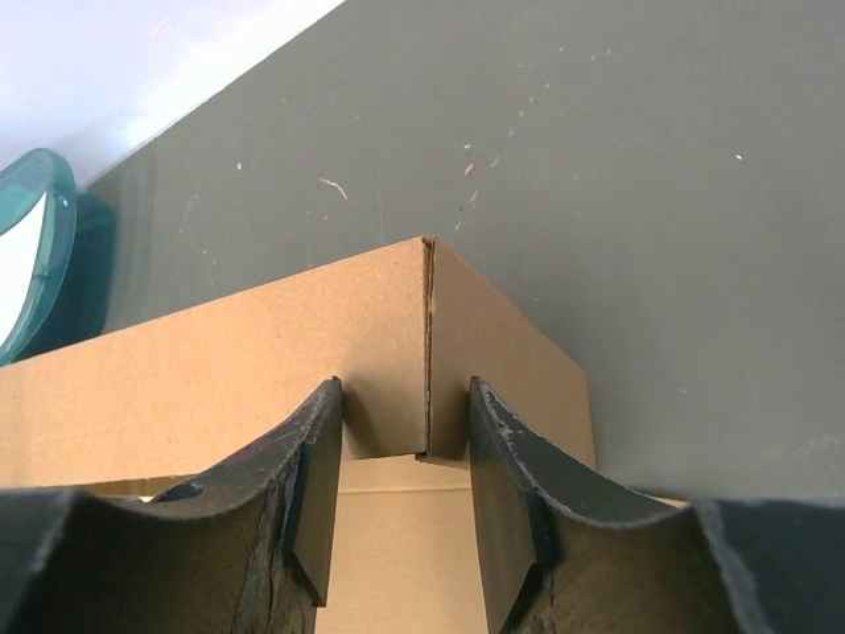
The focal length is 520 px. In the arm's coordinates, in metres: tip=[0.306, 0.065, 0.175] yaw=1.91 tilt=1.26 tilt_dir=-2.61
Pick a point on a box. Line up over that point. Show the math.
Box: at (145, 403)
Spot straight below the gripper: (409, 391)
Offset right in the image ≈ -0.105 m
Offset up in the image ≈ 0.004 m
Image right, in the arm's axes = (cos(yaw), sin(yaw)) = (cos(1.91), sin(1.91)) = (-0.333, 0.943)
Image up, in the arm's axes = (-sin(yaw), cos(yaw)) = (-0.943, -0.333)
Move = offset right * image right + offset up * image up = -0.105 * (-0.333, 0.943) + 0.004 * (-0.943, -0.333) = (0.031, -0.100) m
Goal = tip + move = (0.306, 0.065) + (0.031, -0.100) = (0.337, -0.035) m
Length of the move = sqrt(0.031^2 + (-0.100)^2) = 0.105 m
Lined up to begin with (within 0.02 m)? 0.105 >= 0.02, so no
